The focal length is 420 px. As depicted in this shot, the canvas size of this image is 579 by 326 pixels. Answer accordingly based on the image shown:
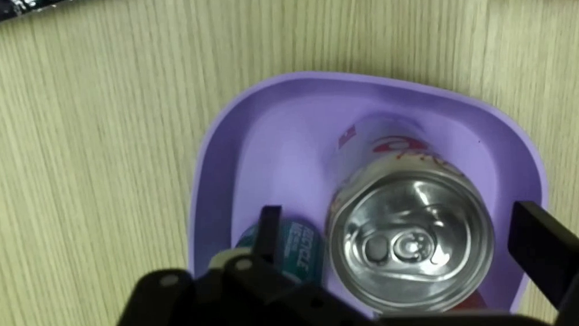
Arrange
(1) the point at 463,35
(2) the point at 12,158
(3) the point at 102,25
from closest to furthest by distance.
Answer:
(1) the point at 463,35, (3) the point at 102,25, (2) the point at 12,158

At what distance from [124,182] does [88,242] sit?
0.051 m

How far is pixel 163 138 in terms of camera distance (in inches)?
9.92

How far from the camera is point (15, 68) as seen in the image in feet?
0.821

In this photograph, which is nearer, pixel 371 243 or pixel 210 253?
pixel 371 243

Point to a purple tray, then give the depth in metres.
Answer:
(284, 142), 0.241 metres

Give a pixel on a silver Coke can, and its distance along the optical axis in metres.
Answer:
(412, 246), 0.140 metres

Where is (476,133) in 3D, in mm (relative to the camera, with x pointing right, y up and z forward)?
(101, 16, 222)

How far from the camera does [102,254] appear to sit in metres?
0.280

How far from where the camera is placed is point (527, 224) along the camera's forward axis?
139mm

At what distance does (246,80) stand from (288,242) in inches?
3.61

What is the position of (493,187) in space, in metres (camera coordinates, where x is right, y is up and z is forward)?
(0.116, -0.014, 0.233)

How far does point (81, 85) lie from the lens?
24.9 cm

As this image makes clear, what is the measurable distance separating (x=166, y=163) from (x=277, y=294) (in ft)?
0.586

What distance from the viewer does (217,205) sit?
24.4 centimetres

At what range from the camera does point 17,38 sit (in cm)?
24.5

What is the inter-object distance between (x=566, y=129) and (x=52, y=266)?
1.066 feet

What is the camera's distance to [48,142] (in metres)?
0.261

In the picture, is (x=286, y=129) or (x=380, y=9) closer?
(x=380, y=9)
